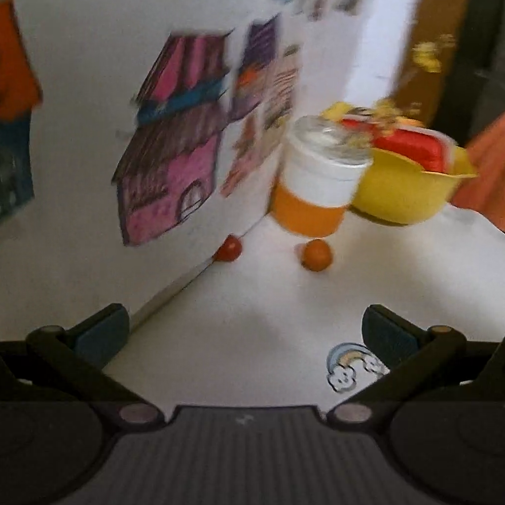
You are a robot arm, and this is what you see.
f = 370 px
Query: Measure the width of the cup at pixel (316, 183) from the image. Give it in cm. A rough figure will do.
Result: 8 cm
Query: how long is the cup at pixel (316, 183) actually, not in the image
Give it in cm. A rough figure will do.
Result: 12 cm
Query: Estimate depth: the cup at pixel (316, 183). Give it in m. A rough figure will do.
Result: 0.34 m
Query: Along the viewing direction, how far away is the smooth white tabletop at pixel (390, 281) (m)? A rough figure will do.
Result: 0.34 m
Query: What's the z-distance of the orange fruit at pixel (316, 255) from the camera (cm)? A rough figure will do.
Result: 32 cm
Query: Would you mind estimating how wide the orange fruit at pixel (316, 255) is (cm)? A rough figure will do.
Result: 3 cm
